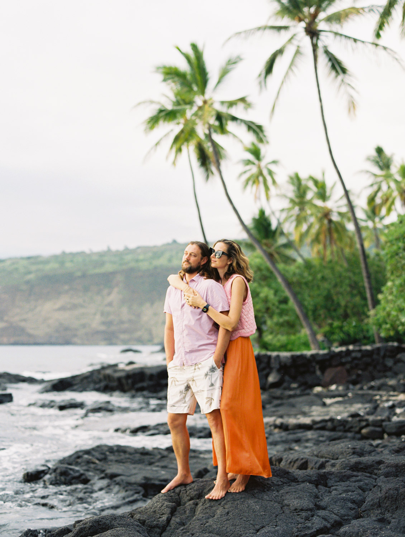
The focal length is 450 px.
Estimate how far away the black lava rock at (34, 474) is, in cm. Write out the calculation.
Opposite edges: (22, 479), (49, 468)
Physical span ~ 41.4 cm
Span in pixels = sqrt((49 - 22)**2 + (479 - 468)**2) = 29 px
Depth = focal length * physical span / span in pixels = 450 * 41.4 / 29 = 642.4 cm
